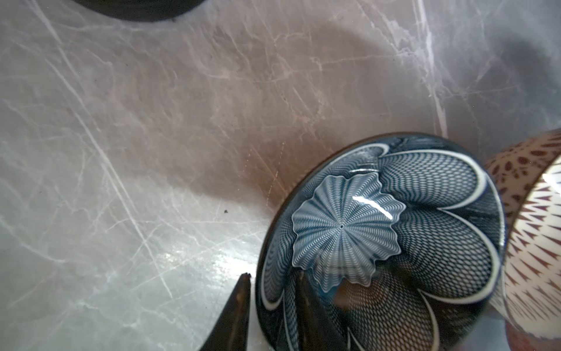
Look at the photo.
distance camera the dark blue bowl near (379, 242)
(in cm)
Roughly 12.2 cm.
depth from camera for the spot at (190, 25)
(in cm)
That's 10.5 cm.
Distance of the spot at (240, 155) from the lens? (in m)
Estimated at 0.121 m.
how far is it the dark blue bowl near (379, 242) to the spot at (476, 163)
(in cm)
It's about 6.3 cm.
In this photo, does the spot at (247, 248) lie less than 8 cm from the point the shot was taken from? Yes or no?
no
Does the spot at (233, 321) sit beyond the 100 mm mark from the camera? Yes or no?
no
